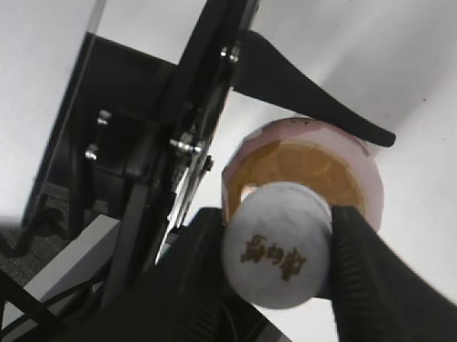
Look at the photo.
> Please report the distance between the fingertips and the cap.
1.2 cm
